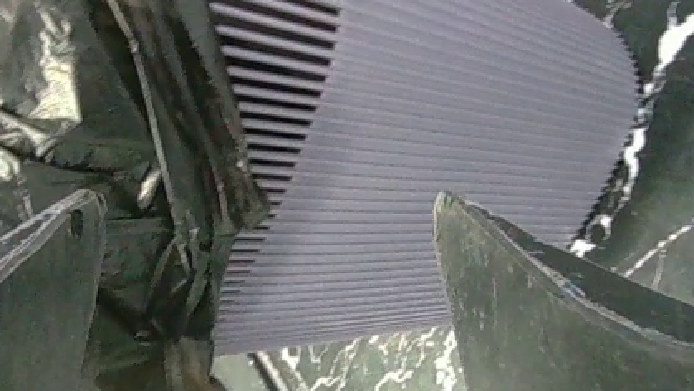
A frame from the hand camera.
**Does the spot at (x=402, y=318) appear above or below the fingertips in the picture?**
Below

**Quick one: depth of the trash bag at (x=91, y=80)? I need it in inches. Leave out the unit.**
6.7

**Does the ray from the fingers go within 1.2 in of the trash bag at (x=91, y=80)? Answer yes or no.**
No

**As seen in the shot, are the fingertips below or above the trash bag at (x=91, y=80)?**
Below

